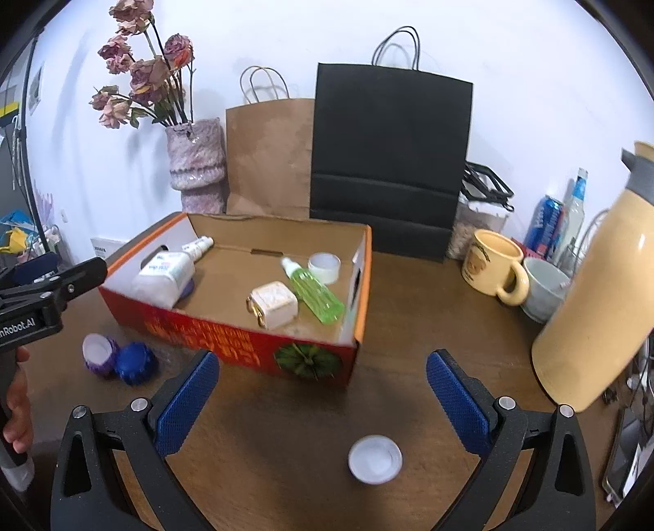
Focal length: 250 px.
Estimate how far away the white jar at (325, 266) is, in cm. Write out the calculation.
Physical span ≈ 5.0 cm
Edge pixels: (313, 254), (337, 278)
Span in the image = √((337 − 313)² + (278 − 254)²) = 34 px
Distance = focal length × physical span / span in the image = 250 × 5.0 / 34 = 36.8 cm
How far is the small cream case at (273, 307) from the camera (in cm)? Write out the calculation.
Physical span ≈ 5.2 cm
Edge pixels: (265, 284), (280, 326)
Span in the image = √((280 − 265)² + (326 − 284)²) = 45 px
Distance = focal length × physical span / span in the image = 250 × 5.2 / 45 = 28.9 cm
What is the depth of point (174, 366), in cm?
22.4
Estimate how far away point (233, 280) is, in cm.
35.0
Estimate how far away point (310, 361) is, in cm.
19.9
